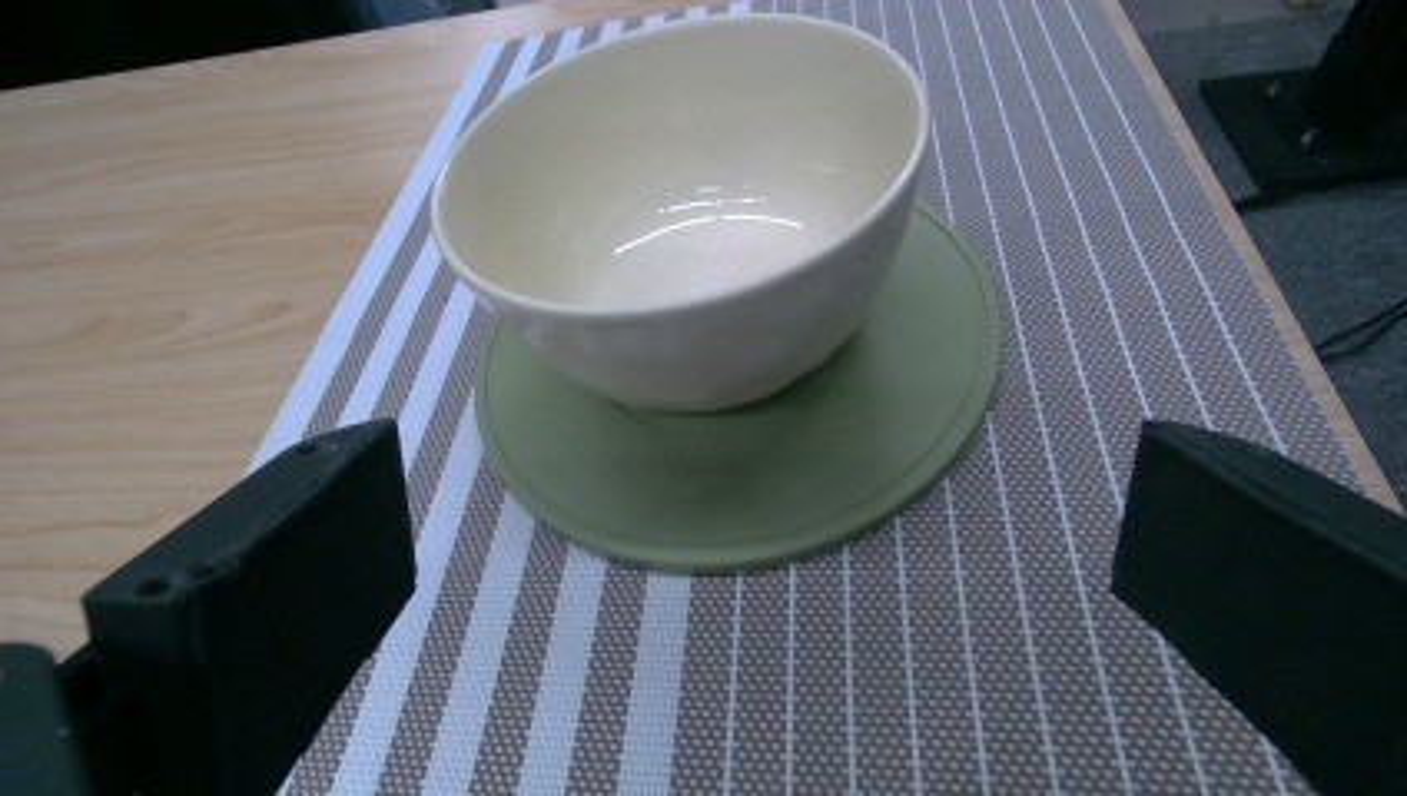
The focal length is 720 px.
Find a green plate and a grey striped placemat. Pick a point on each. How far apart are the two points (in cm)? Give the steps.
Green plate: pixel (731, 489), depth: about 18.7 cm
Grey striped placemat: pixel (934, 664), depth: about 15.6 cm
Difference across the image: about 5.5 cm
Depth difference = 18.7 - 15.6 = 3.1 cm
Distance = sqrt(difference across the image^2 + depth difference^2) = sqrt(5.5^2 + 3.1^2) = 6.3 cm
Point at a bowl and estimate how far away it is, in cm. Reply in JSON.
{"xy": [671, 200], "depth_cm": 23.3}
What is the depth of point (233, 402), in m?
0.254
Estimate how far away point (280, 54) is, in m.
0.452
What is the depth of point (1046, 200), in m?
0.237
